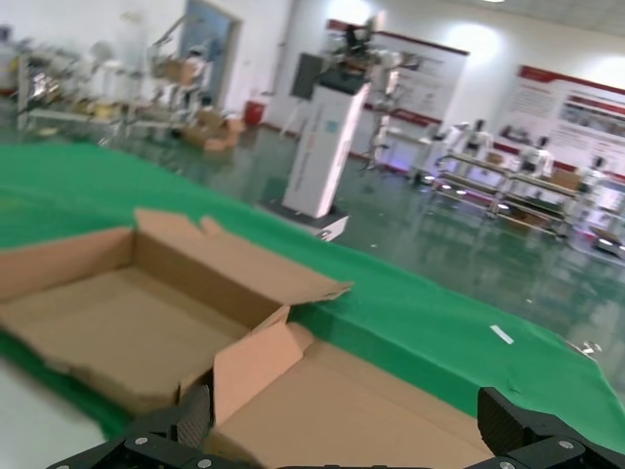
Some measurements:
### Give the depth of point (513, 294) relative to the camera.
10.2 ft

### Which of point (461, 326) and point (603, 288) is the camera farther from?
point (603, 288)

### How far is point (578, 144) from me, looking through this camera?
17.9 ft

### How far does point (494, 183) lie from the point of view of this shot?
18.3 ft

